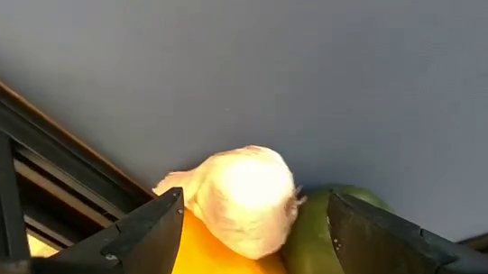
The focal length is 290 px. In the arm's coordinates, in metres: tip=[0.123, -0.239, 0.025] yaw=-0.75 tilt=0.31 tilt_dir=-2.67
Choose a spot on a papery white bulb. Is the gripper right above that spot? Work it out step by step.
Papery white bulb: at (238, 199)
Spot straight below the gripper: (246, 190)
Offset right in the picture: about -0.003 m
Offset up in the picture: about -0.003 m
Picture right, in the arm's axes = (cos(yaw), sin(yaw)) = (cos(-0.75), sin(-0.75)) = (0.732, -0.682)
Picture up, in the arm's axes = (-sin(yaw), cos(yaw)) = (0.682, 0.732)
Move = offset right * picture right + offset up * picture up = -0.003 * (0.732, -0.682) + (-0.003) * (0.682, 0.732) = (-0.004, 0.000) m
New position = tip + move = (0.123, -0.239) + (-0.004, 0.000) = (0.119, -0.239) m
Length of the move = sqrt((-0.004)^2 + 0.000^2) = 0.004 m
Lined up (within 0.02 m)? 0.004 < 0.02, so yes
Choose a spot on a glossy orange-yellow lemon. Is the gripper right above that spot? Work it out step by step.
Glossy orange-yellow lemon: at (221, 269)
Spot straight below the gripper: (246, 190)
Offset right in the picture: about -0.009 m
Offset up in the picture: about -0.034 m
Picture right, in the arm's axes = (cos(yaw), sin(yaw)) = (cos(-0.75), sin(-0.75)) = (0.732, -0.682)
Picture up, in the arm's axes = (-sin(yaw), cos(yaw)) = (0.682, 0.732)
Move = offset right * picture right + offset up * picture up = -0.009 * (0.732, -0.682) + (-0.034) * (0.682, 0.732) = (-0.030, -0.019) m
New position = tip + move = (0.123, -0.239) + (-0.030, -0.019) = (0.093, -0.258) m
Length of the move = sqrt((-0.030)^2 + (-0.019)^2) = 0.036 m
Lined up (within 0.02 m)? 0.036 >= 0.02, so no
